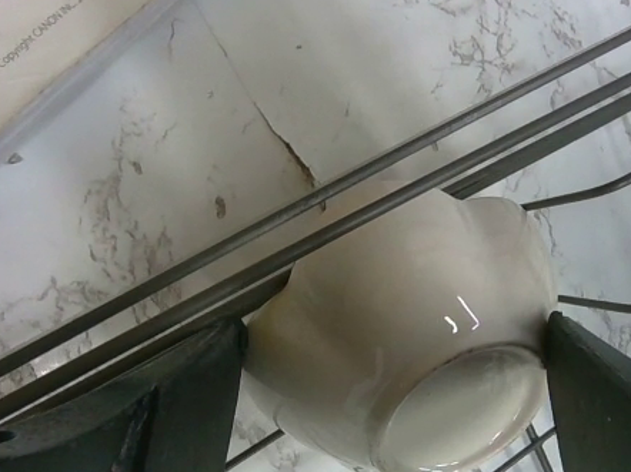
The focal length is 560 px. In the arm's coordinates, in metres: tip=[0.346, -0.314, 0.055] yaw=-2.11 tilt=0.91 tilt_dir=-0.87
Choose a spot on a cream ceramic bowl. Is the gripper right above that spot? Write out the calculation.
Cream ceramic bowl: pixel (394, 360)
Where the gripper would land: (394, 333)
Error right in the image ≈ -0.009 m
Error up in the image ≈ -0.002 m
Image right, in the arm's axes = (cos(yaw), sin(yaw)) = (cos(-2.11), sin(-2.11)) = (-0.513, -0.858)
Image up, in the arm's axes = (-sin(yaw), cos(yaw)) = (0.858, -0.513)
Move = error right × image right + error up × image up = -0.009 × (-0.513, -0.858) + (-0.002) × (0.858, -0.513) = (0.003, 0.009) m
Target = tip + move = (0.346, -0.314) + (0.003, 0.009) = (0.349, -0.305) m
Length of the move = √(0.003² + 0.009²) = 0.009 m
Lined up (within 0.02 m)? 0.009 < 0.02, so yes
